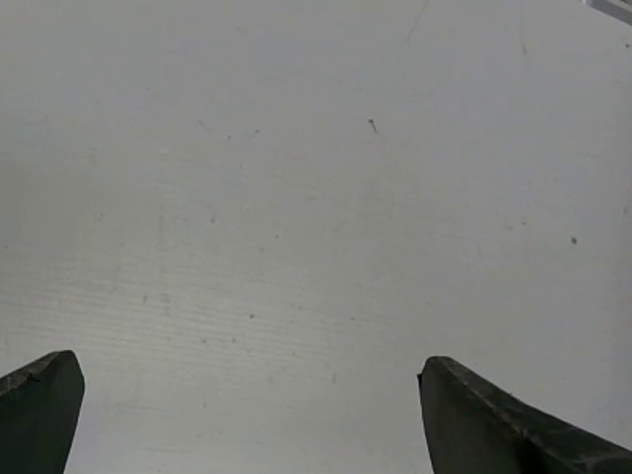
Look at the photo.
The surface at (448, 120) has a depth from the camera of 485 millimetres.
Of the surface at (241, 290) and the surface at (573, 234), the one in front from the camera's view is the surface at (241, 290).
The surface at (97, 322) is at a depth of 335 millimetres.
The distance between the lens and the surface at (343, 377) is 402 millimetres.
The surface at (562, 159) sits 538 millimetres from the camera.
